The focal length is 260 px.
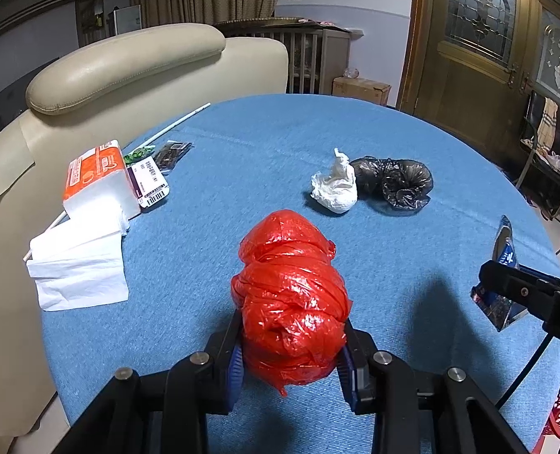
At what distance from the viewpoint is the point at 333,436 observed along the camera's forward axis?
12.8cm

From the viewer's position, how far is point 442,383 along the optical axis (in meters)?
0.06

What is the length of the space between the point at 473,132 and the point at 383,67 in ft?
3.58

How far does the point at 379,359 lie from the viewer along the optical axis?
71 mm

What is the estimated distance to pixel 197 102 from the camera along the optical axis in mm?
591

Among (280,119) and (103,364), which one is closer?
(103,364)

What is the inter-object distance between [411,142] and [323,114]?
20.6cm

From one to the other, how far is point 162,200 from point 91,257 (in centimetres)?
12.9

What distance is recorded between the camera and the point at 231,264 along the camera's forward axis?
0.24 metres

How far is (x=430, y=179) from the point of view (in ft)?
0.95

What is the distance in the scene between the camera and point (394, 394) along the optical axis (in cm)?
5.4

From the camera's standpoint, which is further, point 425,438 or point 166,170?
point 166,170

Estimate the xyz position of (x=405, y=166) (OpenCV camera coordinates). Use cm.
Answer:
(15.6, -7.8, 28.7)

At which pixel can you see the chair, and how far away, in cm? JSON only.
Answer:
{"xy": [122, 69], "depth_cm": 35.9}

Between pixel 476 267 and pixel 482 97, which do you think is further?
pixel 482 97

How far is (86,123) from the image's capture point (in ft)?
1.20

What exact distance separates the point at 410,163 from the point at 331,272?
259 mm

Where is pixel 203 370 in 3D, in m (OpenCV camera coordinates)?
(-0.024, 0.043, 0.067)
